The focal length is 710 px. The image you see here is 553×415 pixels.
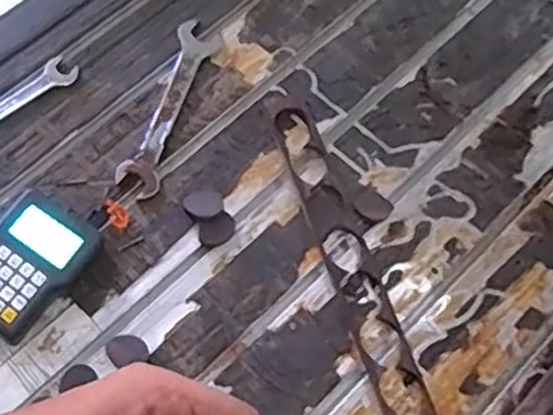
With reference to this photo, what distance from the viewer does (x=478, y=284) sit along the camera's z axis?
83.6cm

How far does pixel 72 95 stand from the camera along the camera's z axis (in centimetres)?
83.0

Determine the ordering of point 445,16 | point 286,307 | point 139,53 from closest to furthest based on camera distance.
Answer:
point 286,307, point 139,53, point 445,16

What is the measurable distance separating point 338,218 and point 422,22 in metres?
0.307

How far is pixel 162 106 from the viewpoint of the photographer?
0.841 m

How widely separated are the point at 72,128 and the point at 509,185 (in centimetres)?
50.2

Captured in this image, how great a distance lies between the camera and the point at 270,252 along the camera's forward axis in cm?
80.3

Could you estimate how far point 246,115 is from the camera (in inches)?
34.19

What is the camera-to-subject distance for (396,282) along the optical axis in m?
0.817

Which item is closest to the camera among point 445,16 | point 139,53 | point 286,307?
point 286,307

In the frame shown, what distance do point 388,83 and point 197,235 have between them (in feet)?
1.024

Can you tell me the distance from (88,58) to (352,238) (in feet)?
1.251

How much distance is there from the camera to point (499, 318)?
2.714 feet

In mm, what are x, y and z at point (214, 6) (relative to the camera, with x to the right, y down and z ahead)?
(-82, -262, 923)

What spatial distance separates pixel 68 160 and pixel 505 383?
20.15 inches

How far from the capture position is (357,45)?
93.5 cm

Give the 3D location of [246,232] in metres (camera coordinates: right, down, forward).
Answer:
(-0.037, 0.027, 0.806)

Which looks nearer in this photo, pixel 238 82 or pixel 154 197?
pixel 154 197

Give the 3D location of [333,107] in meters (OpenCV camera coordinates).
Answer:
(0.062, -0.121, 0.896)

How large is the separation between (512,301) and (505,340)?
44 mm

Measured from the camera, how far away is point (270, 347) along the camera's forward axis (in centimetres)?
75.6
